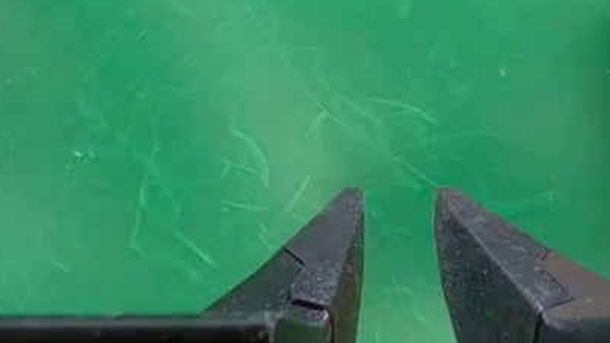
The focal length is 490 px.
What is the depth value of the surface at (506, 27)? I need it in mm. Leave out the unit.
175
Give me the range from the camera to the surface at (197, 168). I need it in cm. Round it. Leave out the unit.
22
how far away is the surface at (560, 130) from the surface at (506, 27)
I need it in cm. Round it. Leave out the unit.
4
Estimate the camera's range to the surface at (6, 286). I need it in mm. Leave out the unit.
247
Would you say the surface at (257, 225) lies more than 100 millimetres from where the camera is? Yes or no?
yes
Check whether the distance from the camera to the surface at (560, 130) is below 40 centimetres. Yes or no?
yes
